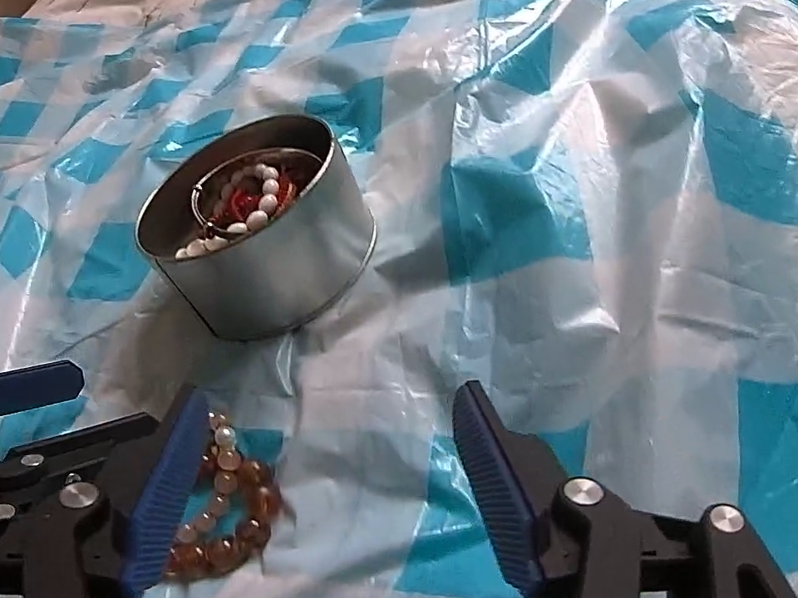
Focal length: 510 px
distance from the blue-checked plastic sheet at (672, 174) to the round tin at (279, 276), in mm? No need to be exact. 148 mm
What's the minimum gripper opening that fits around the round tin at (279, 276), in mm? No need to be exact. Maybe 85 mm.
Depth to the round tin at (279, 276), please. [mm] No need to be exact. Maybe 194 mm.
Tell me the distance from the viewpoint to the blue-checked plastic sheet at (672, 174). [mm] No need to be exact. Close to 143 mm.
